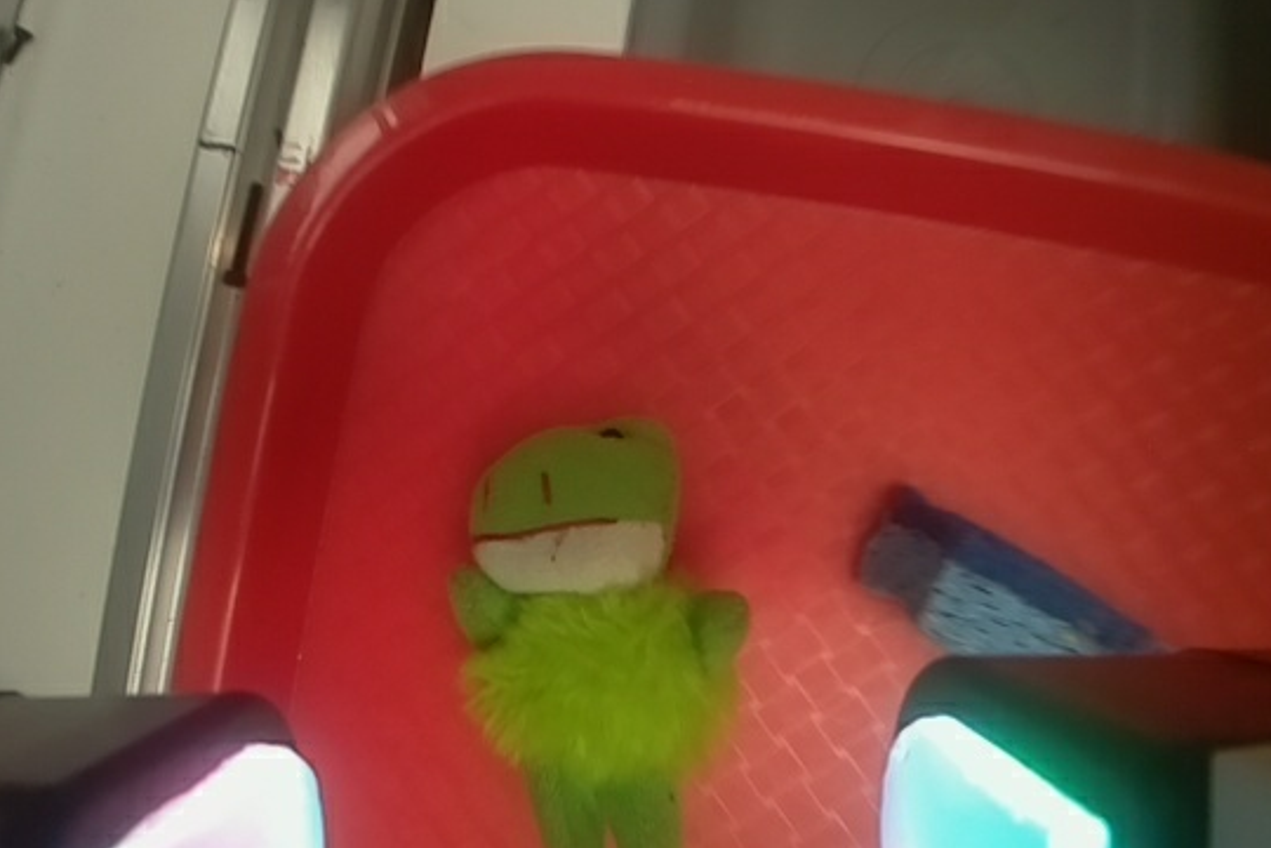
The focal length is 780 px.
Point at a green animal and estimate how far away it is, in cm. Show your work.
Pixel: (603, 663)
Edge pixels: (513, 448), (681, 816)
Span in the image = √((681 - 513)² + (816 - 448)²) = 405 px
Physical span ≈ 6.6 cm
Depth = focal length × physical span / span in the image = 780 × 6.6 / 405 = 12.7 cm
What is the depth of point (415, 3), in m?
0.176
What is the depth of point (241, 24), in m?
0.164
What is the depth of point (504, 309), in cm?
16.1
